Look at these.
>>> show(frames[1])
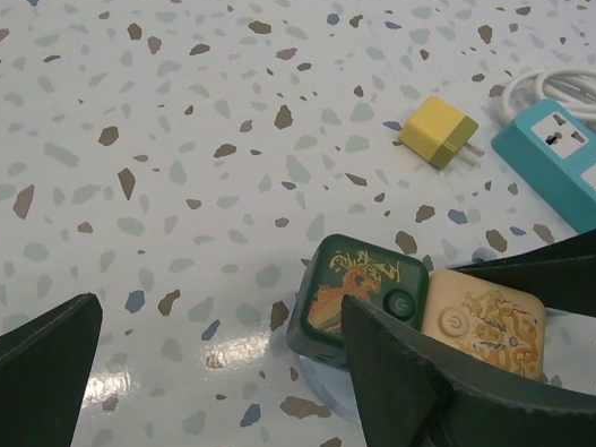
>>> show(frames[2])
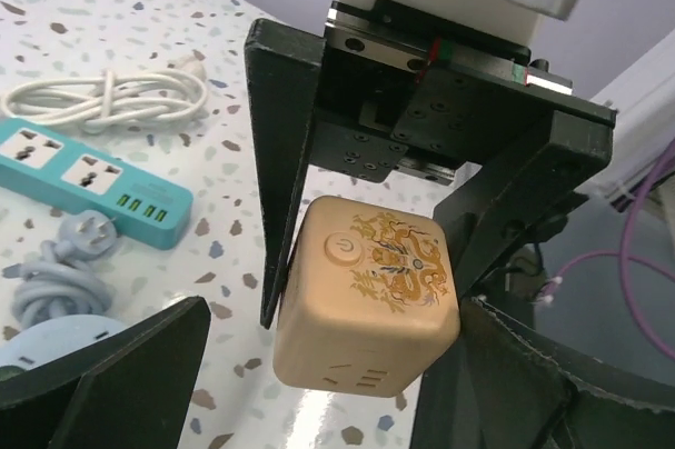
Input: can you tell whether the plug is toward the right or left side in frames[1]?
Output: right
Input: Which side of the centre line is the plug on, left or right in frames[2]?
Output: left
